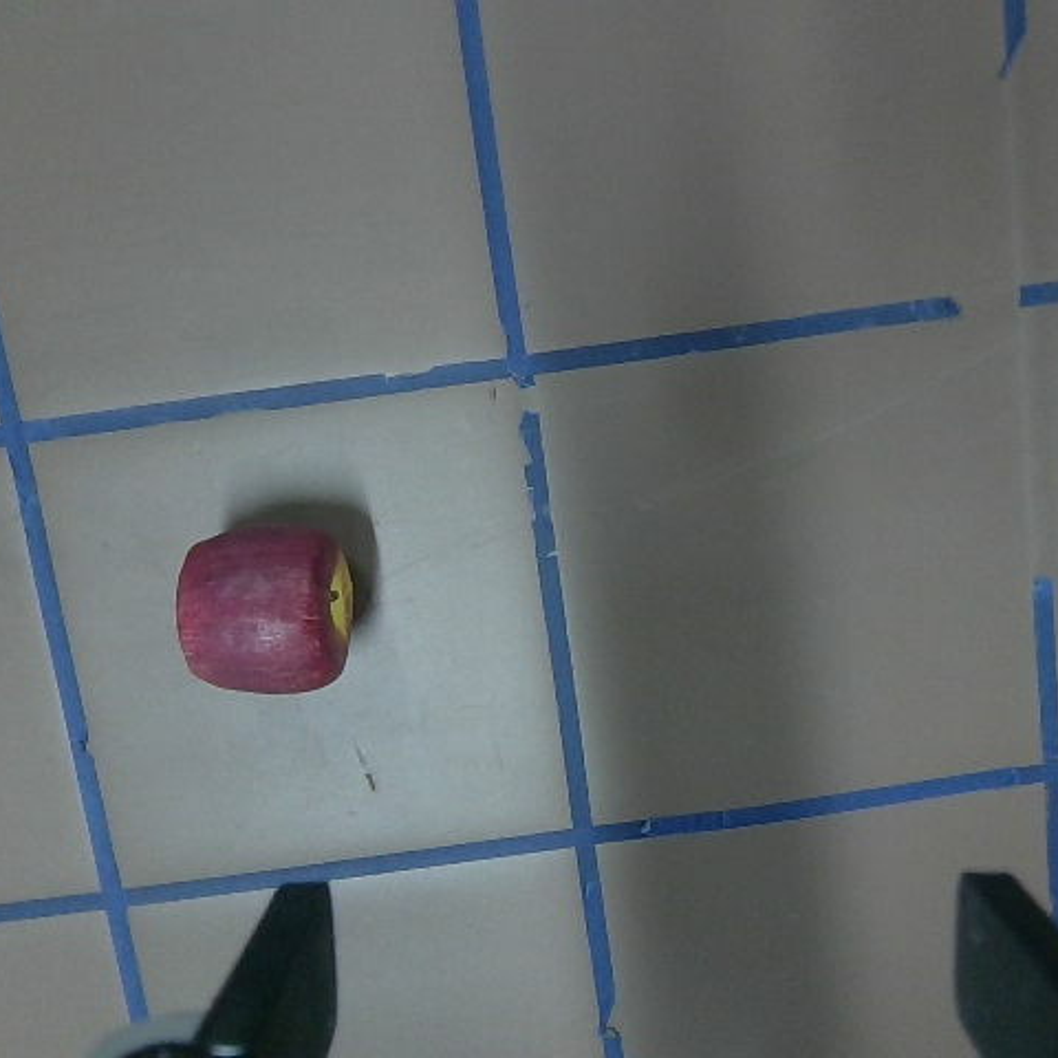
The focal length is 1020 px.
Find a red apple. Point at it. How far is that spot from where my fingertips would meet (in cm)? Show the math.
Where the fingertips would meet: at (638, 899), depth ≈ 16.0 cm
Red apple: at (267, 589), depth ≈ 42.7 cm
Ahead = object depth − fingertip depth = 42.7 − 16.0 = 26.7 cm
Right of the fingertips ≈ -13.4 cm
Down from the fingertips ≈ -3.4 cm
Distance = √(ahead² + right² + down²) = √(26.7² + (-13.4)² + (-3.4)²) = 30.1 cm
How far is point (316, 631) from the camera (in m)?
0.431
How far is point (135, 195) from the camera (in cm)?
46.1
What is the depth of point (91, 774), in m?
0.508
